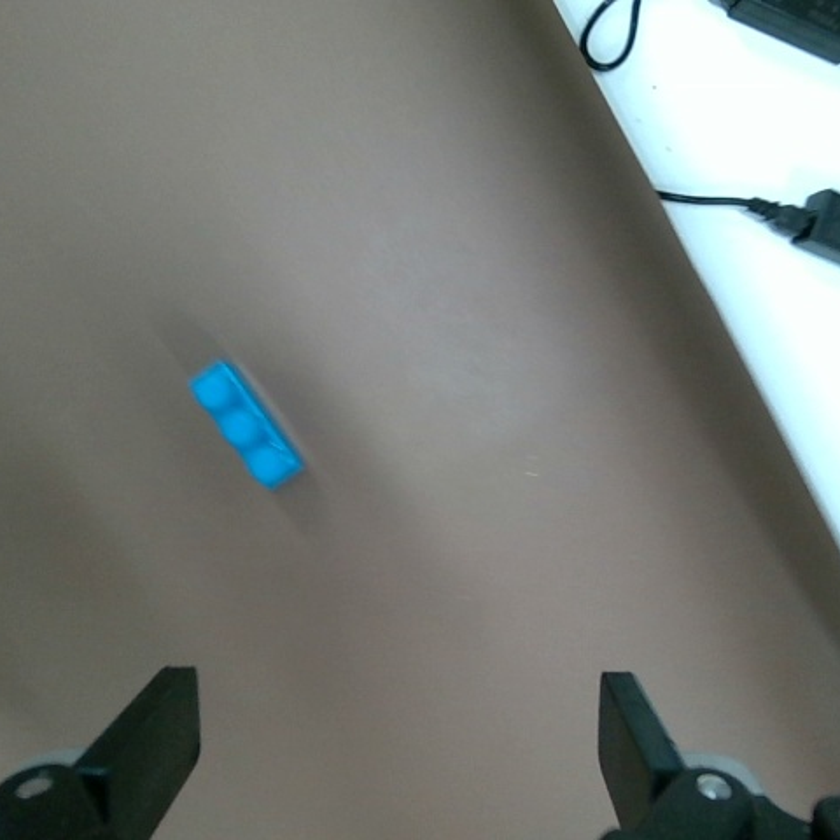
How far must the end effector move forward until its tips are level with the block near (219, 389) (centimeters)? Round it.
Approximately 33 cm.

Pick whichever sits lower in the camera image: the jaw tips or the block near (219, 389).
The jaw tips.

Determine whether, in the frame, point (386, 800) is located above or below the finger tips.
Below.

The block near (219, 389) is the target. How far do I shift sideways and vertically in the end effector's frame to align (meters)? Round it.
Left by 0.15 m, up by 0.06 m.

